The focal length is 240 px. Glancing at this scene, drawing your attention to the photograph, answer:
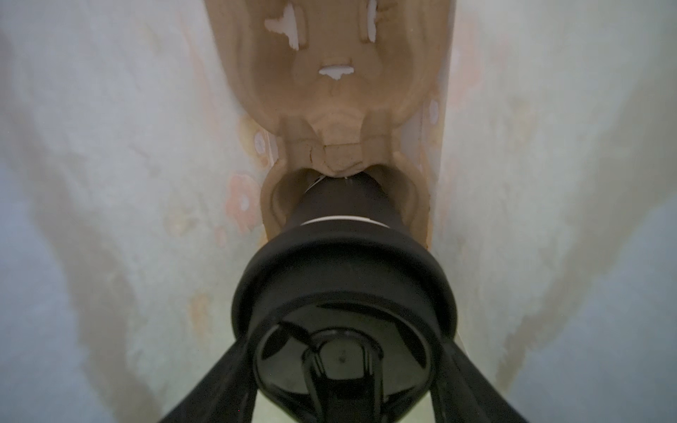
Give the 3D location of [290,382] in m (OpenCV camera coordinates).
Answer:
(-0.018, 0.057, 0.081)

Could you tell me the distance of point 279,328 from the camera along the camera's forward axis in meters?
0.071

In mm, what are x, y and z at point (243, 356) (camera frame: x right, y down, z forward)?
(-31, 46, 76)

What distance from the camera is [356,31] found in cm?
14.0

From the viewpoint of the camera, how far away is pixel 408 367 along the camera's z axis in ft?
0.256

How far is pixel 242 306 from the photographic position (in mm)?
84

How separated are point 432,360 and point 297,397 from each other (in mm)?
49

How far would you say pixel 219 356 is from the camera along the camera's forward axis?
23.3 centimetres

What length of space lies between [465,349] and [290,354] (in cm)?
22.4

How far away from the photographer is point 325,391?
81mm

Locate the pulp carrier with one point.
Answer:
(329, 91)

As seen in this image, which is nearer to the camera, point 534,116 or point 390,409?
point 390,409

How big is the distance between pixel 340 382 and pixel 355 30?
0.164 metres

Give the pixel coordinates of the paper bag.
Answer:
(110,183)

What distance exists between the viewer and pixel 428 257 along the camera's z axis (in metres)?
0.081

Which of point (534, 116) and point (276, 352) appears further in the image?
point (534, 116)

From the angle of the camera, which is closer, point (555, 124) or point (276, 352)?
point (276, 352)

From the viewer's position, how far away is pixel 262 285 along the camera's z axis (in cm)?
8.0

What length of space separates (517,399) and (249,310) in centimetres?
27.1
